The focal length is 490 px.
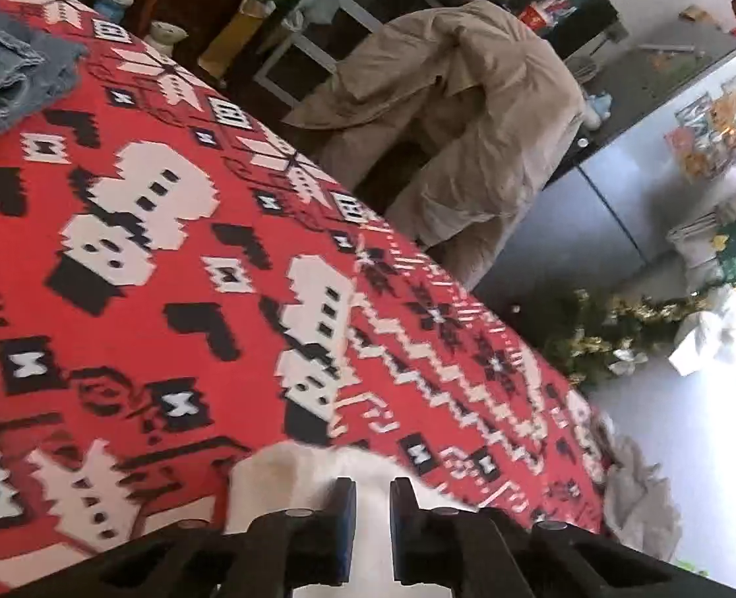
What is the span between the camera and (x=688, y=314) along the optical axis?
131.7cm

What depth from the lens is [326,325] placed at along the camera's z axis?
0.299m

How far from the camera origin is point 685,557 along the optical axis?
3.143 ft

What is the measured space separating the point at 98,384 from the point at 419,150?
1.061 metres

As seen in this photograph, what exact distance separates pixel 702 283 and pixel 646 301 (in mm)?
210

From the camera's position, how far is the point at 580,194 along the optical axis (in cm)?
147.3

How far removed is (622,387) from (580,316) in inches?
10.67

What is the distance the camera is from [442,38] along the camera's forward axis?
2.900ft

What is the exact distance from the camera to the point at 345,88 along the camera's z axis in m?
0.981

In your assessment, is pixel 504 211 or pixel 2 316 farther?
pixel 504 211

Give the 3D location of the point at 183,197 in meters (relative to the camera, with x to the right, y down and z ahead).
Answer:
(-0.108, -0.063, 0.273)

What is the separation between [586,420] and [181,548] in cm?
56.6

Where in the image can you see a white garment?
(306, 478)

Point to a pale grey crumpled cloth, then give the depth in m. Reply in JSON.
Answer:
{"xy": [643, 504], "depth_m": 0.436}

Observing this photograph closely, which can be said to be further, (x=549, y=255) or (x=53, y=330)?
(x=549, y=255)

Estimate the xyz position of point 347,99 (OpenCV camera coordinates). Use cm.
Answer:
(-4.5, -43.9, 101.6)

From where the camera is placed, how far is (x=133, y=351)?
194 mm

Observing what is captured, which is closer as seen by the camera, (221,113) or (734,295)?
(221,113)

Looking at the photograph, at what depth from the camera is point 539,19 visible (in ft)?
4.155

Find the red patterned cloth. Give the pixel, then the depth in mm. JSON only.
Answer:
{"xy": [128, 313], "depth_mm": 203}
